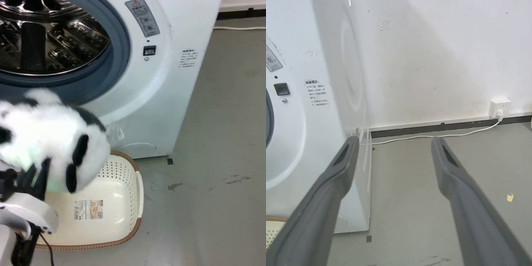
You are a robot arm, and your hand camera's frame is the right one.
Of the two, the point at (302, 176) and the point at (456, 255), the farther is the point at (456, 255).
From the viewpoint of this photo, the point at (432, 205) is 649 mm away.
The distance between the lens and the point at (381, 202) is 669 mm.
